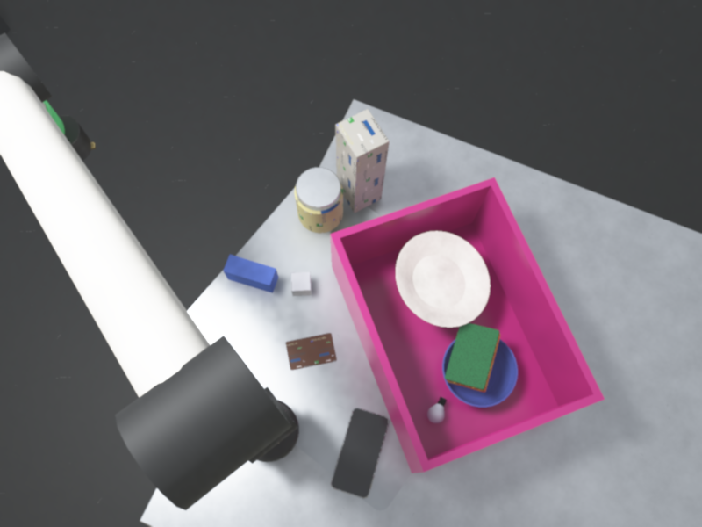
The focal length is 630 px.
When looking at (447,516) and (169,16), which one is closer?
(447,516)

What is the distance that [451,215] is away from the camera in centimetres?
115.1

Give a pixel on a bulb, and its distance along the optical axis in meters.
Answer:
(437, 411), 1.093 meters

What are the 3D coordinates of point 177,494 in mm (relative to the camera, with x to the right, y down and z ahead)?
(-109, 145, 400)

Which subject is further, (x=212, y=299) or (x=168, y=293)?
(x=212, y=299)

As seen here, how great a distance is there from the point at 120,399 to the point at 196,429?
1551mm

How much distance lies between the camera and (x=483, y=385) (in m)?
1.056

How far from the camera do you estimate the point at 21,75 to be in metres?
0.690

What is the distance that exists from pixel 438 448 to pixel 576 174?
1283mm

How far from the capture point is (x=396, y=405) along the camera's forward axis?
3.200ft

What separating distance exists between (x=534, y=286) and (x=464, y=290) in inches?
5.17

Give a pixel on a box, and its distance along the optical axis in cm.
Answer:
(361, 159), 104.5 cm

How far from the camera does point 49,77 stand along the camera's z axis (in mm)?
2158

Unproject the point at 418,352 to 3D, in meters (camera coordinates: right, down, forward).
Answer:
(0.122, 0.162, 1.155)

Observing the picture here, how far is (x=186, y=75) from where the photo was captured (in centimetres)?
216.7

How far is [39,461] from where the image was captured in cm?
175.7

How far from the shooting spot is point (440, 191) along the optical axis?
126.7 cm

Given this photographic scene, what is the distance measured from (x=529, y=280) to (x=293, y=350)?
0.435 m

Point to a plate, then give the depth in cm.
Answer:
(442,278), 112.7 cm

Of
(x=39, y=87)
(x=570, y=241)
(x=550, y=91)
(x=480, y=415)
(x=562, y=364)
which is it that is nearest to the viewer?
(x=39, y=87)

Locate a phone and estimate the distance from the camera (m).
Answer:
(360, 453), 1.092 m
